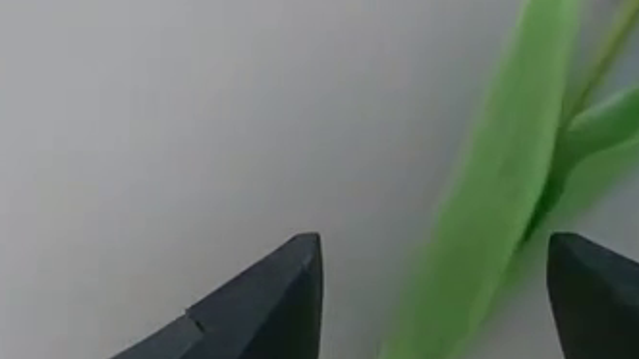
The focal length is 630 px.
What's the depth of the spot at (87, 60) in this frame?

0.116 m from the camera.

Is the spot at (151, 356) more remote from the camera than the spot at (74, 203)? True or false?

false

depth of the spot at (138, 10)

0.116 m from the camera.

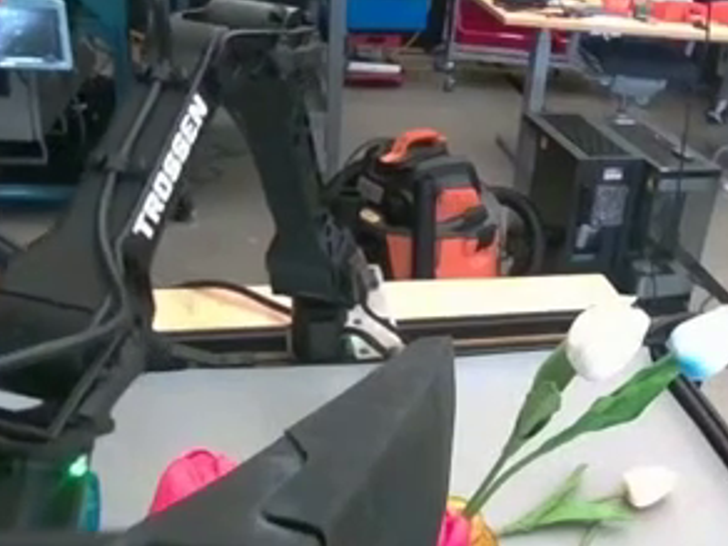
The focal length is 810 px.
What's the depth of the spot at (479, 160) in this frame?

3.438 m from the camera.

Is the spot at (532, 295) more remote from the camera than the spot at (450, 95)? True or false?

false

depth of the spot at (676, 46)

3.513 m from the camera.

